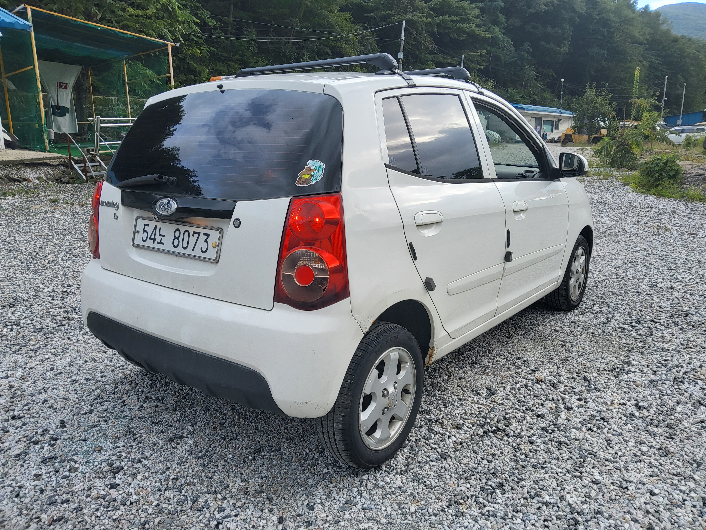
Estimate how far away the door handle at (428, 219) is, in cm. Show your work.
Opposite edges: (414, 219), (442, 215)
True size ~ 10.5 cm
Size in pixels = sqrt((442 - 414)**2 + (219 - 215)**2) = 28 px
Focal length ~ 530 px
Distance from the camera = focal length * true size / size in pixels = 530 * 10.5 / 28 = 198.8 cm
